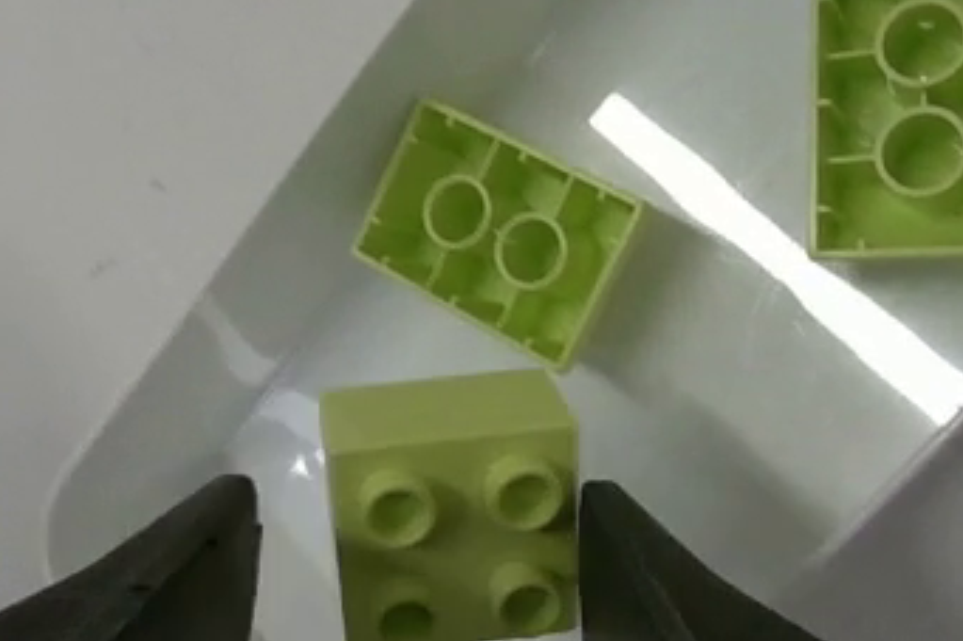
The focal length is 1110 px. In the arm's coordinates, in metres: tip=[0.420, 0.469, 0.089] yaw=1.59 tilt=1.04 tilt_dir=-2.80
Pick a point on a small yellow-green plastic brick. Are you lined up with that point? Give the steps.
Small yellow-green plastic brick: at (447, 470)
Going straight down, the gripper lands at: (413, 504)
Offset right in the picture ≈ 0.010 m
Offset up in the picture ≈ 0.005 m
Picture right, in the arm's axes = (cos(yaw), sin(yaw)) = (cos(1.59), sin(1.59)) = (-0.019, 1.000)
Picture up, in the arm's axes = (-sin(yaw), cos(yaw)) = (-1.000, -0.019)
Move = offset right × picture right + offset up × picture up = 0.010 × (-0.019, 1.000) + 0.005 × (-1.000, -0.019) = (-0.005, 0.010) m
Target = tip + move = (0.420, 0.469) + (-0.005, 0.010) = (0.415, 0.479) m
Length of the move = √((-0.005)² + 0.010²) = 0.011 m
Lined up (within 0.02 m)? 0.011 < 0.02, so yes
